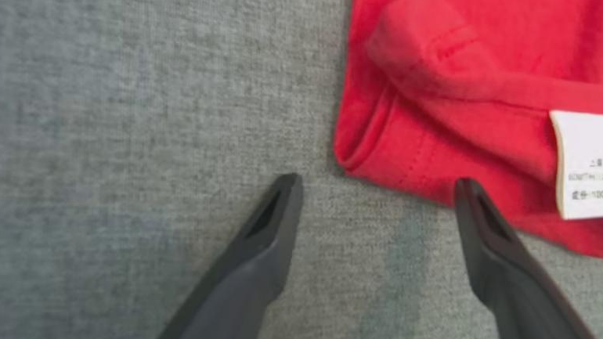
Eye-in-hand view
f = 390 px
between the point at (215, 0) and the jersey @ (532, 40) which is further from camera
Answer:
The jersey @ (532, 40)
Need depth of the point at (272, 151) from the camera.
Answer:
Roughly 3.7 inches
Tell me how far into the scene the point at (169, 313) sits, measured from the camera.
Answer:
Roughly 3.4 inches
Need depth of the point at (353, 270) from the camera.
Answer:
Roughly 3.9 inches
